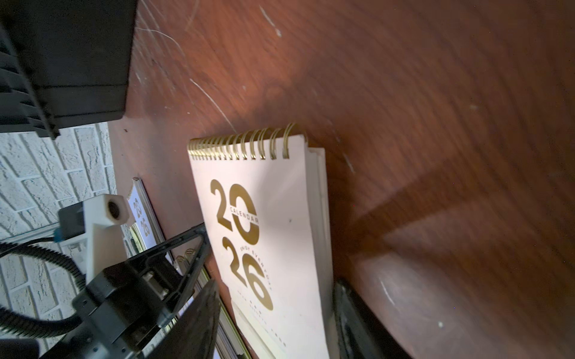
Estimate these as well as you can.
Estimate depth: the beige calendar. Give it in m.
0.105 m
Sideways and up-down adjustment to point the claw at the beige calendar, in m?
0.011 m left and 0.043 m up
